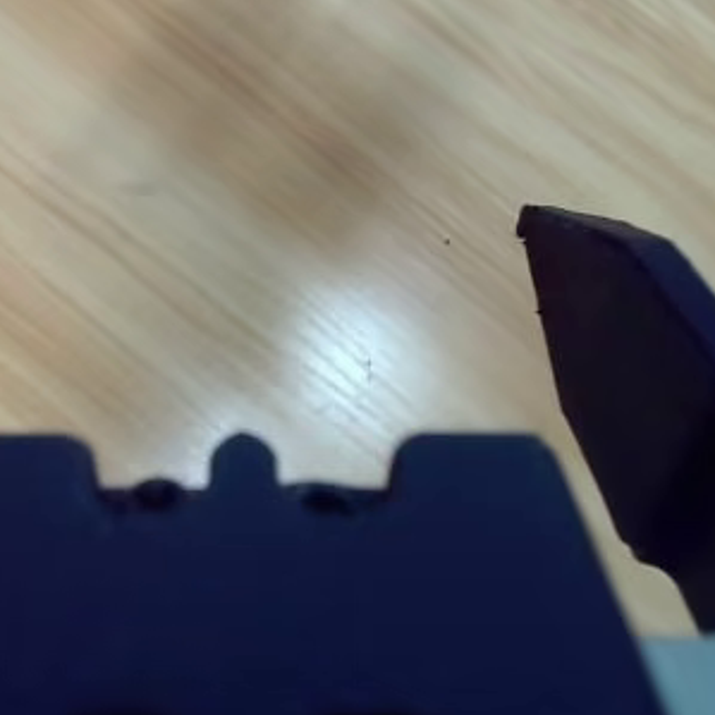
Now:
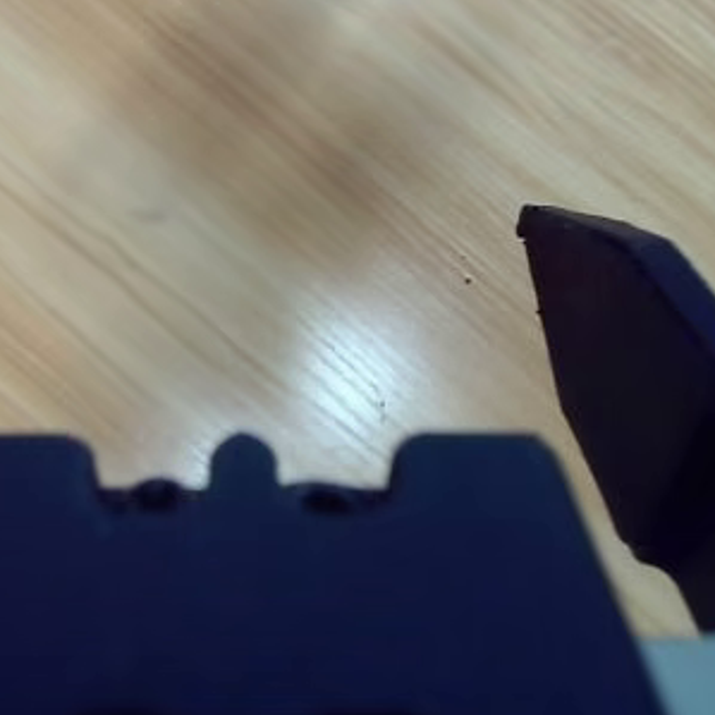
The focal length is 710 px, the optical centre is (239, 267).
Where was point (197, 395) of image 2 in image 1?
[192, 361]
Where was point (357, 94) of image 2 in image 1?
[337, 64]
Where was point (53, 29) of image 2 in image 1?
[41, 11]
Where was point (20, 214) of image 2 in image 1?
[15, 191]
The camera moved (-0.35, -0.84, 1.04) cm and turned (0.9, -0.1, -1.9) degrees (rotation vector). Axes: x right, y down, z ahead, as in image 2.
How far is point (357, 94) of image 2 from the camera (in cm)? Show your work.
Match in image 1: (337, 64)
Lens distortion: small
With the camera's turn undone = (337, 64) rotated by (-0.9, 0.1, 1.9) degrees = (344, 79)
Shift in y = 79 - 94 = -15 px
Pixels from centre = 79 - 267 = -188 px
Depth = (focal length * move down - pixels from centre * move ahead) / shift = (710 * (-0.84) - (-188) * 1.04) / (-15) = (-596.4 - (-195.52)) / (-15) = -400.88 / (-15) = 26.7 cm
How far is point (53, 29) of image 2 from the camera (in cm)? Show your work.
Match in image 1: (41, 11)
Lens distortion: small
With the camera's turn undone = (41, 11) rotated by (-0.9, 0.1, 1.9) degrees = (52, 17)
Shift in y = 17 - 29 = -12 px
Pixels from centre = 17 - 267 = -250 px
Depth = (focal length * move down - pixels from centre * move ahead) / shift = (710 * (-0.84) - (-250) * 1.04) / (-12) = (-596.4 - (-260)) / (-12) = -336.4 / (-12) = 28.0 cm
